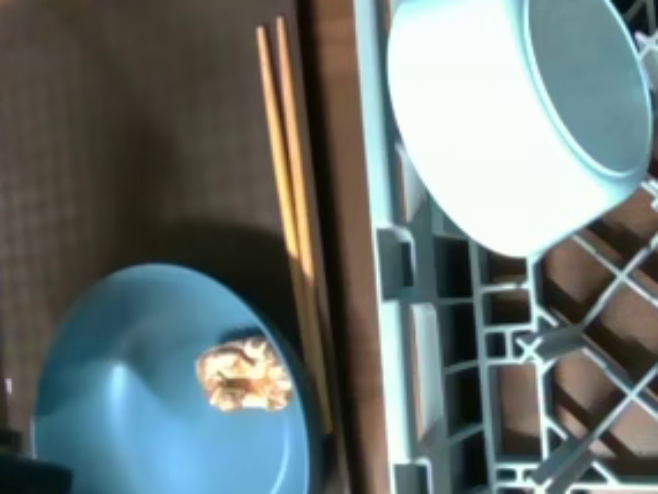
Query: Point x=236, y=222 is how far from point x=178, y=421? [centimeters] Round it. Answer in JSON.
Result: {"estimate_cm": 13}
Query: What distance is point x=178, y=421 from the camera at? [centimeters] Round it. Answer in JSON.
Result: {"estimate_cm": 47}
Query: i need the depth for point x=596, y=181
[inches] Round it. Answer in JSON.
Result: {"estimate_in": 10}
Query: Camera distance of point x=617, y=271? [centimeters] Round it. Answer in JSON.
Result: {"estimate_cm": 32}
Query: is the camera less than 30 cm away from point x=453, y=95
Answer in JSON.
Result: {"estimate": true}
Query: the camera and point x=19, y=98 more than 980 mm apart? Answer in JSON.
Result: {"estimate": false}
